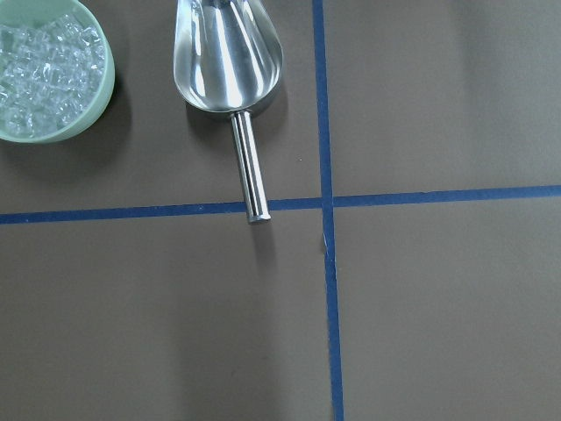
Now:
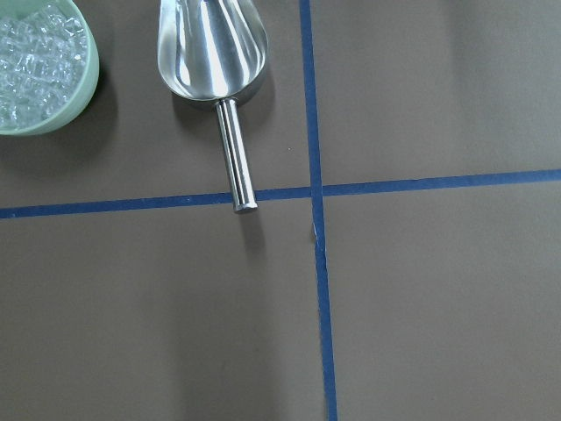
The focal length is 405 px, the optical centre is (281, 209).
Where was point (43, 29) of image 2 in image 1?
[60, 38]
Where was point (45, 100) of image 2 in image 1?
[61, 108]
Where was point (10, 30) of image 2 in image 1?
[27, 38]
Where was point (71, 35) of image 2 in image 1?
[88, 45]
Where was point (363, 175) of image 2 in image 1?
[373, 187]
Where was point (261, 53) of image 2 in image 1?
[276, 66]
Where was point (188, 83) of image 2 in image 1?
[202, 94]
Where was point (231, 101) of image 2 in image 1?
[246, 113]
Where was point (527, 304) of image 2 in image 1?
[533, 317]
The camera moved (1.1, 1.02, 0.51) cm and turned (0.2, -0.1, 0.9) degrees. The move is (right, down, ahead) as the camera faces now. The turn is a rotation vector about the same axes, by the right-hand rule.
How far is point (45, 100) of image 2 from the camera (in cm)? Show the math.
In image 1: (61, 108)
Lens distortion: small
With the camera's turn undone = (61, 108) rotated by (-0.2, 0.1, -0.9) degrees = (61, 113)
Shift in x = 61 - 45 = 16 px
Pixels from centre = 61 - 281 = -220 px
Depth = (focal length * move right - pixels from centre * move ahead) / shift = (405 * 1.1 - (-220) * 0.51) / 16 = (445.5 - (-112.2)) / 16 = 557.7 / 16 = 34.9 cm
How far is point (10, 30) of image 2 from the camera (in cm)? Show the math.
In image 1: (27, 38)
Lens distortion: small
With the camera's turn undone = (27, 38) rotated by (-0.2, 0.1, -0.9) degrees = (26, 44)
Shift in x = 26 - 10 = 16 px
Pixels from centre = 26 - 281 = -255 px
Depth = (focal length * move right - pixels from centre * move ahead) / shift = (405 * 1.1 - (-255) * 0.51) / 16 = (445.5 - (-130.05)) / 16 = 575.55 / 16 = 36.0 cm
